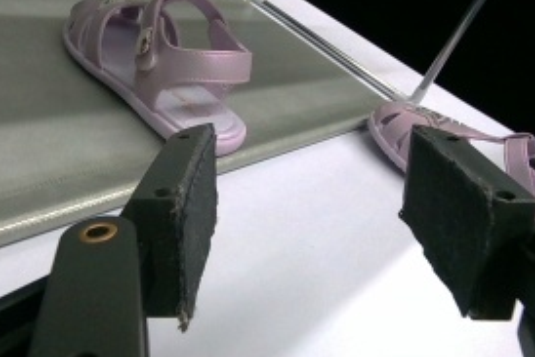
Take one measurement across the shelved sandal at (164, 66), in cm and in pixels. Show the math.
Physical size ≈ 8.2 cm
Edge pixels: (131, 104), (214, 9)
Size in pixels = √((214 - 131)² + (104 - 9)²) = 126 px
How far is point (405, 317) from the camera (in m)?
0.21
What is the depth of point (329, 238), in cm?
24.3
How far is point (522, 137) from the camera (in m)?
0.30
